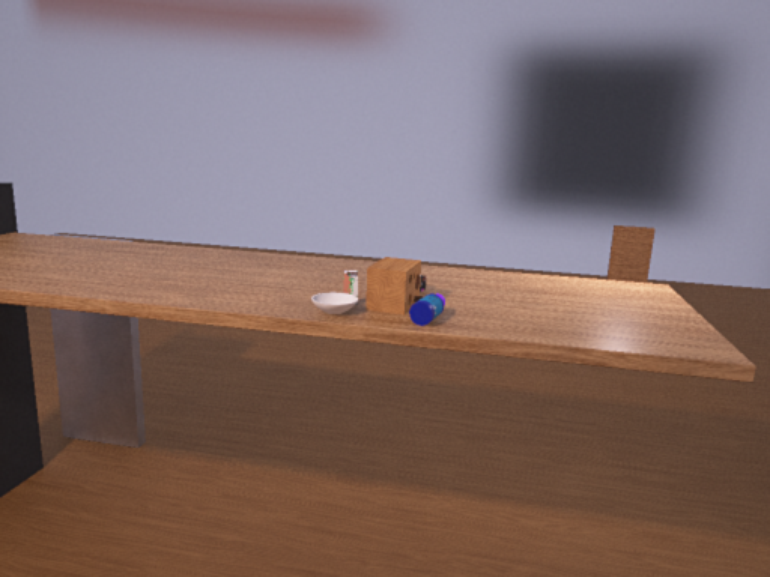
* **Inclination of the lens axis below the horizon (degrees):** 14 deg
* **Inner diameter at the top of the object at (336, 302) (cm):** 8.4 cm
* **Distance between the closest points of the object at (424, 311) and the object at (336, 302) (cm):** 10.9 cm
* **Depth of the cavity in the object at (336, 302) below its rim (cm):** 2.0 cm
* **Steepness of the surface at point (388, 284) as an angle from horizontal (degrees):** 90 deg
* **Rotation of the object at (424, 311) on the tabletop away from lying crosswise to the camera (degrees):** 67 deg
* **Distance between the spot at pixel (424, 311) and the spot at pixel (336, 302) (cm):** 19.7 cm
